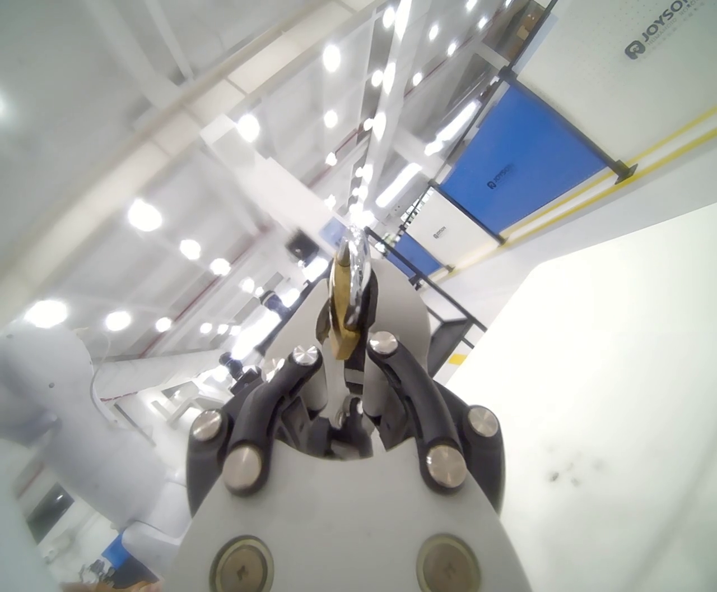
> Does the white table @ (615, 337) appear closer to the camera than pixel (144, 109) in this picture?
Yes
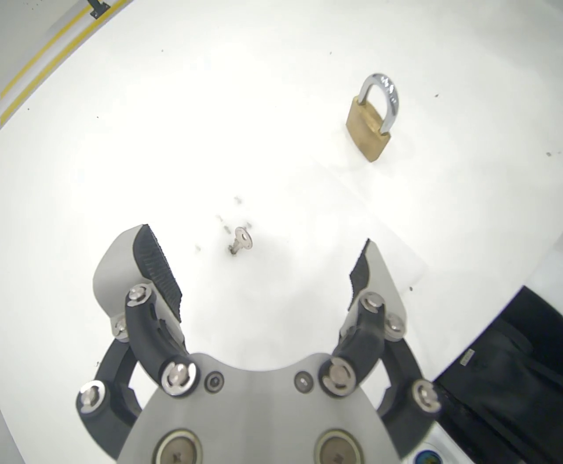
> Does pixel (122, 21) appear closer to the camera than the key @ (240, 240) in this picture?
No
